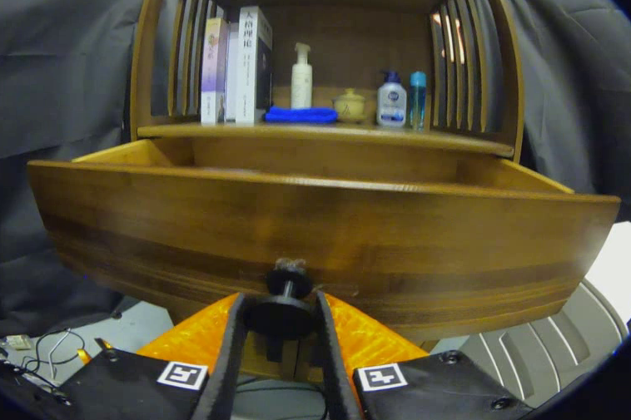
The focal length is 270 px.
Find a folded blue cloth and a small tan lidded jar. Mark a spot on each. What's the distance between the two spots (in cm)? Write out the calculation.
Folded blue cloth: at (300, 116), depth ~ 48.1 cm
Small tan lidded jar: at (350, 106), depth ~ 52.5 cm
Offset across the image ~ 11.3 cm
Depth offset = 52.5 - 48.1 = 4.4 cm
Straight-line distance = sqrt(offset across the image**2 + depth offset**2) = sqrt(11.3**2 + 4.4**2) = 12.1 cm
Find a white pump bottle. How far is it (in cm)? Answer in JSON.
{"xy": [301, 78], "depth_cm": 51.2}
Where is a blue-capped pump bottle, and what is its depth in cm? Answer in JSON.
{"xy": [390, 101], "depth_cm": 50.7}
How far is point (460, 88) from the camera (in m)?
0.415
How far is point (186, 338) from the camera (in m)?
0.089
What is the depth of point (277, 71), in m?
0.607
